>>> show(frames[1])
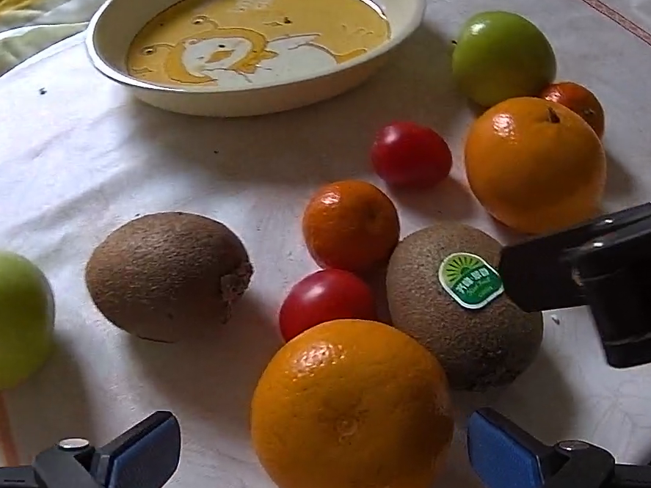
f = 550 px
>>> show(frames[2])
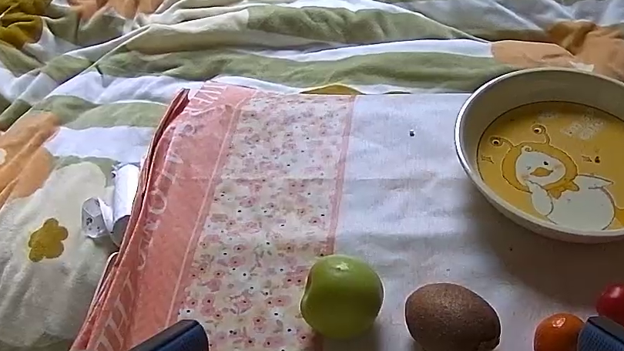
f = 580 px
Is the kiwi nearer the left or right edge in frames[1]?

left

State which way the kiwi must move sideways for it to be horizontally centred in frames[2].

left

